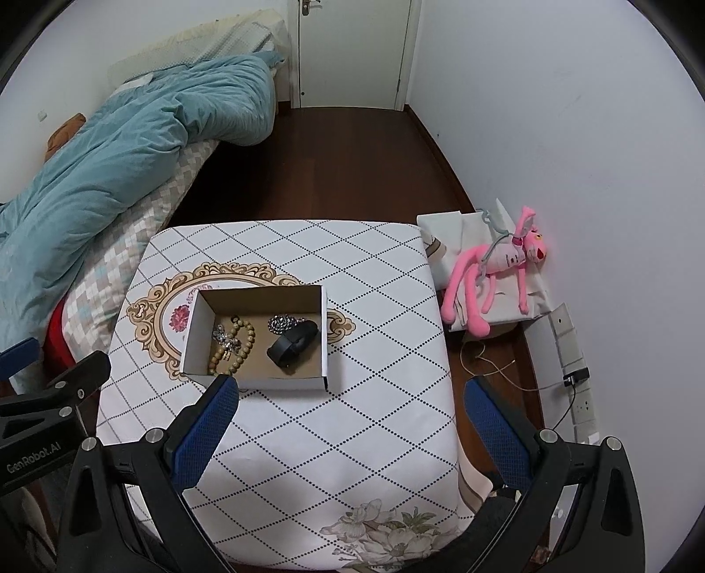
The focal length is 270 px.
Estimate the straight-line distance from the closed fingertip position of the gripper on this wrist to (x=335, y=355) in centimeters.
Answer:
24.6

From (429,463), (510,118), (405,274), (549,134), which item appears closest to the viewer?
(429,463)

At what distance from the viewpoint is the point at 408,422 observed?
0.327 m

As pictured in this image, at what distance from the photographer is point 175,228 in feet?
1.570

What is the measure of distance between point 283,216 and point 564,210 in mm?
1056

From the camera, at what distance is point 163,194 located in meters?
0.538

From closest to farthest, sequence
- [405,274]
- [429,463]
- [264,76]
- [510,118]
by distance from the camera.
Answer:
[429,463] → [405,274] → [510,118] → [264,76]

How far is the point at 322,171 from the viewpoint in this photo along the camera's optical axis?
1.297 meters

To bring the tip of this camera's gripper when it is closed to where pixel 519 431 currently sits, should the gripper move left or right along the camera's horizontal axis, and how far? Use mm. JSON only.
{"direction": "right", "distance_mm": 53}

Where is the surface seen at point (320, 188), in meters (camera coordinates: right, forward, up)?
(-0.143, 1.222, 0.533)

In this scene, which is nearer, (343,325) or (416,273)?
(343,325)

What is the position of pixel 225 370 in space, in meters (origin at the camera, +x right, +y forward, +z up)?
(-0.175, 0.344, -0.099)

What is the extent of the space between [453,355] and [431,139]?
1.372 metres

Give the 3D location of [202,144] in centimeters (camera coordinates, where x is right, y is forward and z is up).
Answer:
(-49.3, 69.8, 51.5)

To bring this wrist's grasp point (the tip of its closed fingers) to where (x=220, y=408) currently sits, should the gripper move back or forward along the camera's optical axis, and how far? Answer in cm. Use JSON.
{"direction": "back", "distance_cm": 4.0}

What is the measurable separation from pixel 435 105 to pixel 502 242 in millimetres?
1194

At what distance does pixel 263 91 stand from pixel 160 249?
3.591ft

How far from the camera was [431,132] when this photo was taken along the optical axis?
1.476 metres

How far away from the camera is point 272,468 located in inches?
11.28

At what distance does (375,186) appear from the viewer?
4.117 ft

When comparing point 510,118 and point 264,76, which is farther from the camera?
point 264,76

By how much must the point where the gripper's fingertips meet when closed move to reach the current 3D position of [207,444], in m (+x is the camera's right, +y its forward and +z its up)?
(-0.051, -0.054, -0.014)

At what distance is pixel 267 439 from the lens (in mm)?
306

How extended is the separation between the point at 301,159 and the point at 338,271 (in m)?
1.198

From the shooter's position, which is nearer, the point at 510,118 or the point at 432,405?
the point at 432,405

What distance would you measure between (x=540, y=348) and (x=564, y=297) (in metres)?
0.196

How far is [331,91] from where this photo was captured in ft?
5.560
